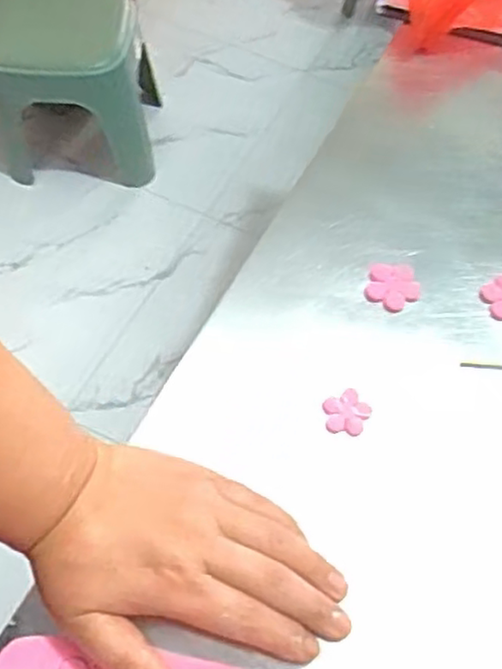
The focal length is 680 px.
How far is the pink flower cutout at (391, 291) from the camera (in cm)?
42.7
